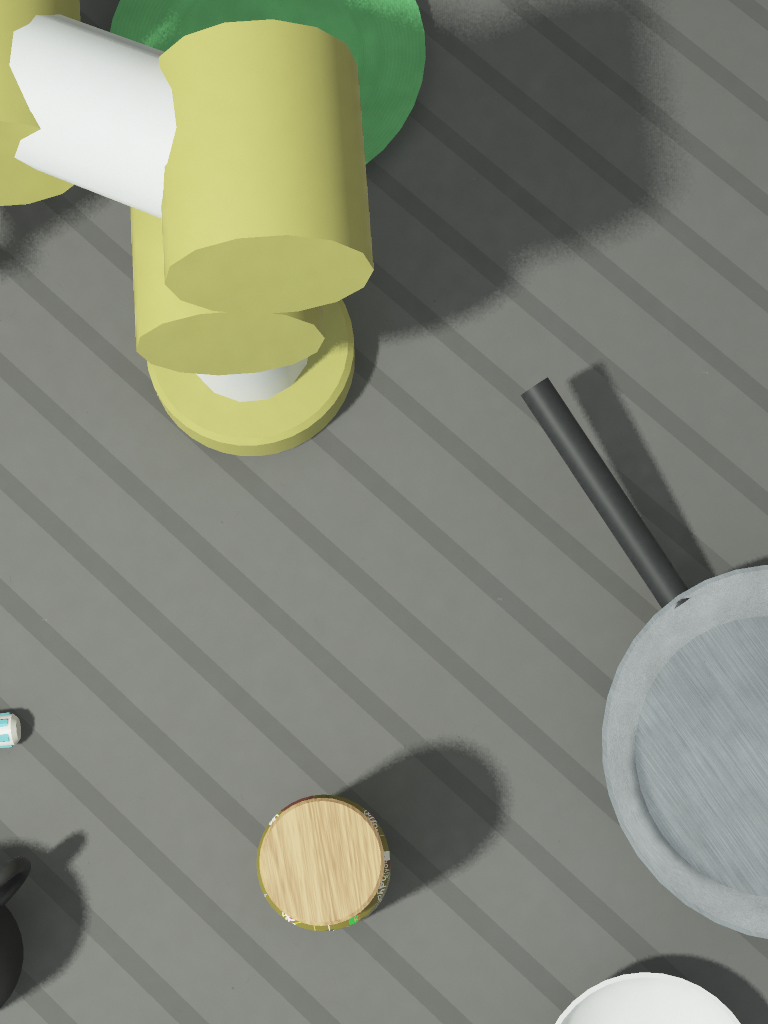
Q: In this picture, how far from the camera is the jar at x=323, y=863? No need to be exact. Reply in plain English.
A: From the lens, the jar at x=323, y=863 is about 964 mm away.
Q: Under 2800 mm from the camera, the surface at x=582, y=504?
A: Yes
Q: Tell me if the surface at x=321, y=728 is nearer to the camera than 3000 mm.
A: Yes
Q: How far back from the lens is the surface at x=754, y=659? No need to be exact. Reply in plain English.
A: The camera is separated from the surface at x=754, y=659 by 1121 mm.
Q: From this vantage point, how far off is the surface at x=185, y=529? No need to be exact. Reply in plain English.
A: The surface at x=185, y=529 has a depth from the camera of 1150 mm.
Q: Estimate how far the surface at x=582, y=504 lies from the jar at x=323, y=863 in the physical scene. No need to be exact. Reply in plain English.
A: The estimated distance from the surface at x=582, y=504 to the jar at x=323, y=863 is 328 mm.
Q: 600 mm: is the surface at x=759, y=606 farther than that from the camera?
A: Yes
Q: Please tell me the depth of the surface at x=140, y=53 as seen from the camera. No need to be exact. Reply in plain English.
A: In this image, the depth of the surface at x=140, y=53 is roughly 883 mm.
